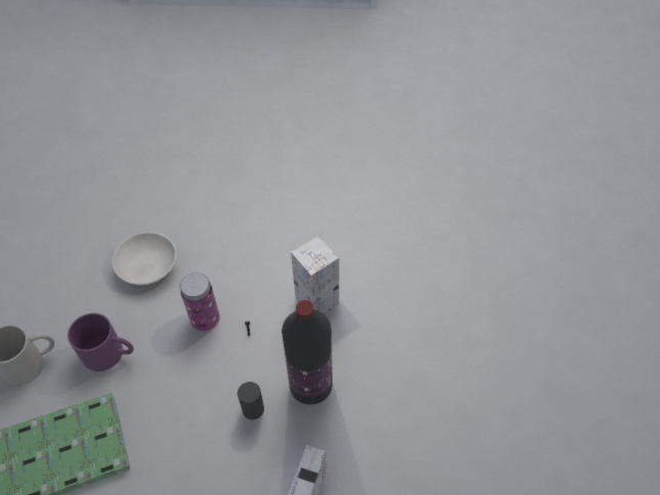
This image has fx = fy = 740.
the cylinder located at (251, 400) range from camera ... 139 cm
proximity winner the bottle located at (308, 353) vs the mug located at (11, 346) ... the bottle
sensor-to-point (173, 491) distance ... 138 cm
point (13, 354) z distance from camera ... 154 cm
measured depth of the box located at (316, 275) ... 144 cm
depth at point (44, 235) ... 172 cm
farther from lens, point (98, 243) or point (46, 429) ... point (98, 243)
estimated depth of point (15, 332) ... 149 cm
